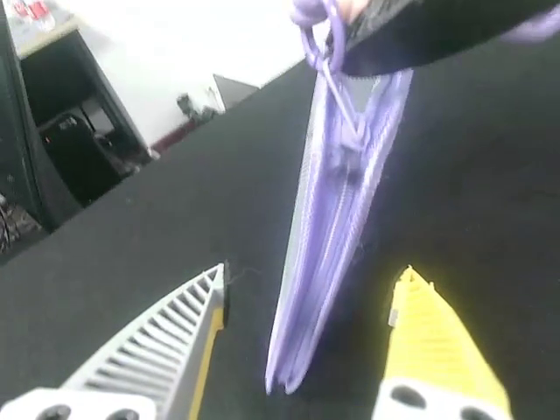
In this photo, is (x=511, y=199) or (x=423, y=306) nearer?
(x=423, y=306)

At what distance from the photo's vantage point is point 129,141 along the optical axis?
1803 millimetres

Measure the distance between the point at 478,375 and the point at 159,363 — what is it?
0.07 m

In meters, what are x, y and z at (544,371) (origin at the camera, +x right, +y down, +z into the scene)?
(0.163, 0.099, 0.235)

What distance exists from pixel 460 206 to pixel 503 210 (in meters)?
0.03

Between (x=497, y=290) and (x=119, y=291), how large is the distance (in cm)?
31.9

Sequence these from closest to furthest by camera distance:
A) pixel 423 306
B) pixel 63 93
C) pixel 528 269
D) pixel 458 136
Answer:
pixel 423 306 → pixel 528 269 → pixel 458 136 → pixel 63 93

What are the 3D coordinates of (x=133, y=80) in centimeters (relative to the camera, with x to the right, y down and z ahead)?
(-58.2, -53.1, 170.3)

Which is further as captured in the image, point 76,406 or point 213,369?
point 213,369

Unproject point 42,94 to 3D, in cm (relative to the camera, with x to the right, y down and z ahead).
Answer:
(-89.2, -43.3, 156.5)

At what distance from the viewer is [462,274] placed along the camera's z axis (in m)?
0.29

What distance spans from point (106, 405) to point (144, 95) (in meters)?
1.83

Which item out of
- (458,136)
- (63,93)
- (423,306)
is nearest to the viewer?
(423,306)

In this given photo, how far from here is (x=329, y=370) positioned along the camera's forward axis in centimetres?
27.1

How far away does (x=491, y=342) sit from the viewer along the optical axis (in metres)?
0.25

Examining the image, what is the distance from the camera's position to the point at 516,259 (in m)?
0.29

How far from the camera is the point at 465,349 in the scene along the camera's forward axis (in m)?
0.09

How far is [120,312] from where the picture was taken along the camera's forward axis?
363mm

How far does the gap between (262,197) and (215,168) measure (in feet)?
0.29

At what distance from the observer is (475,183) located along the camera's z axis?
1.133 feet

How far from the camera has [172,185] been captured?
47.0 centimetres

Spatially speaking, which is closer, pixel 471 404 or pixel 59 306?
pixel 471 404

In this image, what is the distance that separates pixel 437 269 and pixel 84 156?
62.13 inches
